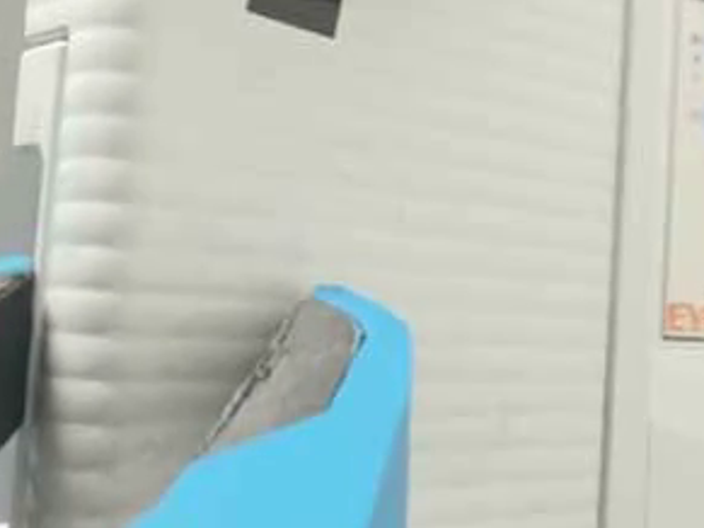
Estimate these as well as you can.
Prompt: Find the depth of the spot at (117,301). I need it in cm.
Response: Approximately 12.8 centimetres.

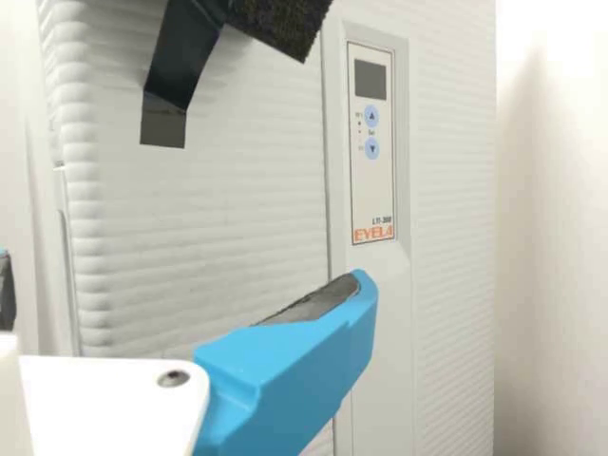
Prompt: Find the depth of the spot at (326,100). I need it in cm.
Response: Approximately 20.6 centimetres.

